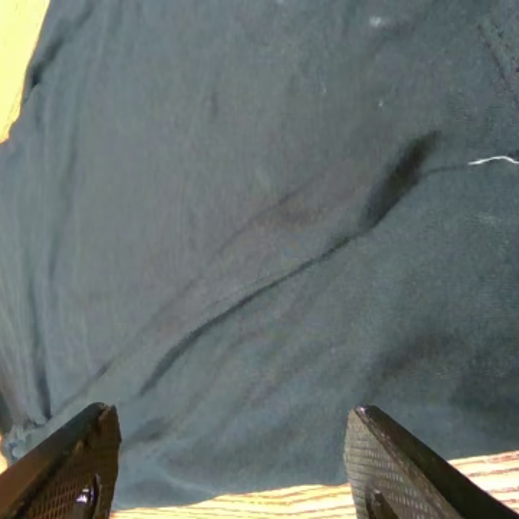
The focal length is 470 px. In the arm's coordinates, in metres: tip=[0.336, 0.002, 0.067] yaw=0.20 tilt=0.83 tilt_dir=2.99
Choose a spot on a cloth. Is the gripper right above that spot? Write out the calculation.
Cloth: pixel (250, 264)
Where the gripper would land: (410, 337)
Gap right in the image ≈ -0.073 m
Gap up in the image ≈ 0.014 m
Image right, in the arm's axes = (cos(yaw), sin(yaw)) = (cos(0.20), sin(0.20)) = (0.980, 0.199)
Image up, in the arm's axes = (-sin(yaw), cos(yaw)) = (-0.199, 0.980)
Move = gap right × image right + gap up × image up = -0.073 × (0.980, 0.199) + 0.014 × (-0.199, 0.980) = (-0.074, -0.001) m
Target = tip + move = (0.336, 0.002) + (-0.074, -0.001) = (0.262, 0.001) m
Distance to move = √((-0.074)² + (-0.001)²) = 0.074 m
Lined up (within 0.02 m)? 0.074 ≥ 0.02, so no
